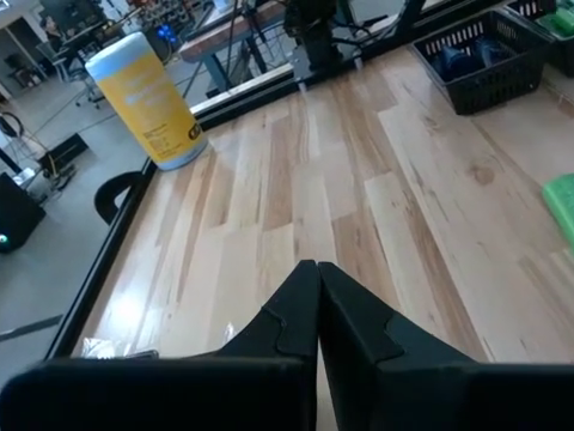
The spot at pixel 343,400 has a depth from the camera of 3 inches.
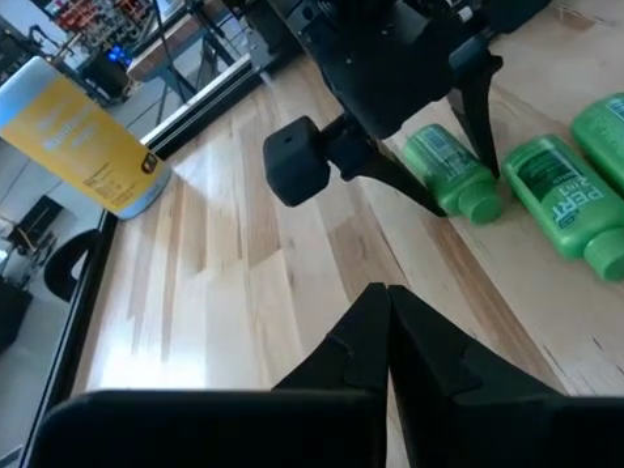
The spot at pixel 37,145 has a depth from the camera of 22 inches.
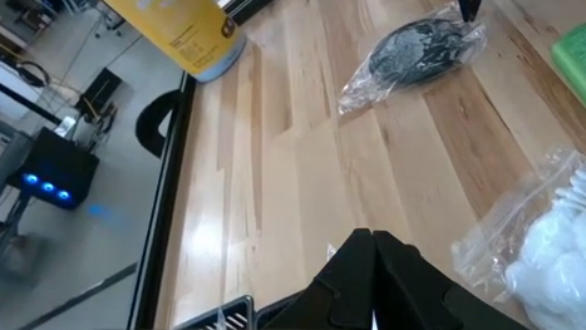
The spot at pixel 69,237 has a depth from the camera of 128 inches.
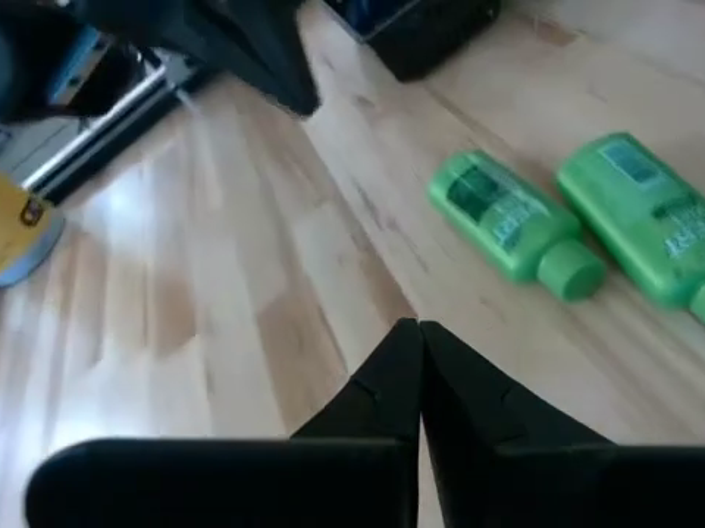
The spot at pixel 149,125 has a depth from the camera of 24 inches.
